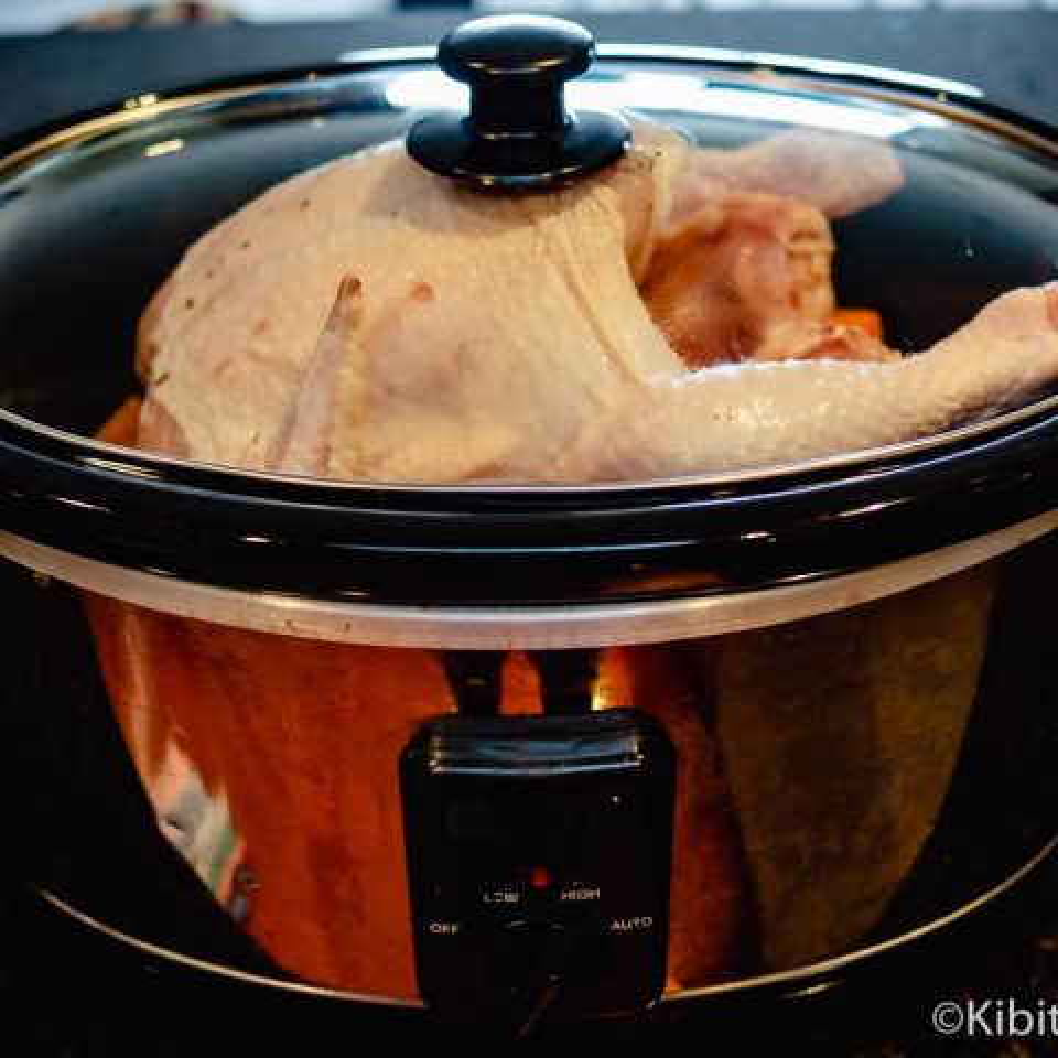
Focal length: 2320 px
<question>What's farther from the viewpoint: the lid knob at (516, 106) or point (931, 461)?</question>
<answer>the lid knob at (516, 106)</answer>
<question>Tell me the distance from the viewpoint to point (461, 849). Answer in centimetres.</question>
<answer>66.8 centimetres</answer>
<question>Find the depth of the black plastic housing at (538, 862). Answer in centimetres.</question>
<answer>67.0 centimetres</answer>
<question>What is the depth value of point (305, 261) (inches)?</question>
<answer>31.7 inches</answer>
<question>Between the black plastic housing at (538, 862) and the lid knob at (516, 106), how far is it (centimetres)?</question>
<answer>25.4 centimetres</answer>
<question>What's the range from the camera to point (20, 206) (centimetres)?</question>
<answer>86.0 centimetres</answer>
